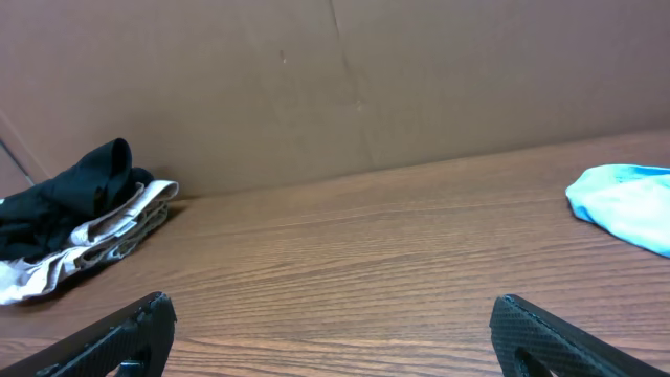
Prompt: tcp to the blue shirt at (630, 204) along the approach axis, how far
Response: 24.3 centimeters.

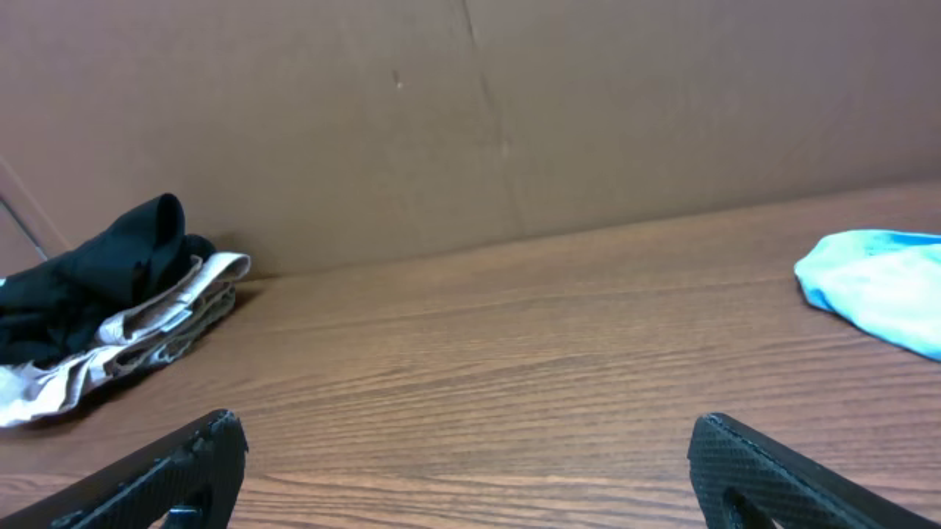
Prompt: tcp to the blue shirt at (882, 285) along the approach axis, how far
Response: 24.4 centimeters.

